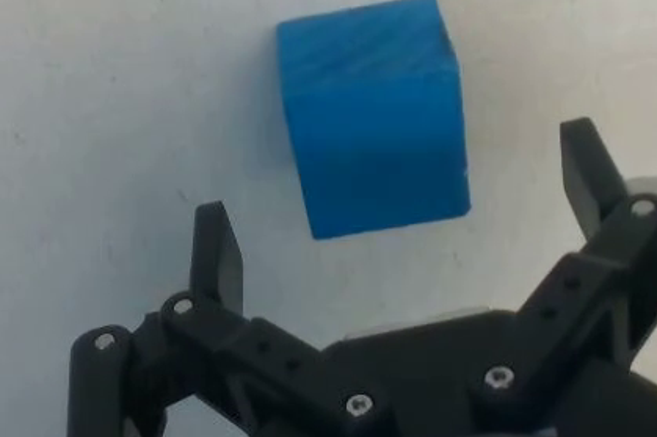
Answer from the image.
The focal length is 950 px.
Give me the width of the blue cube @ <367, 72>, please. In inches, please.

1.8 inches

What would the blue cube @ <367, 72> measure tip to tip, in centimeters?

6.6 centimeters

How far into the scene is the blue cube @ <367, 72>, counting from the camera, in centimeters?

26.1 centimeters

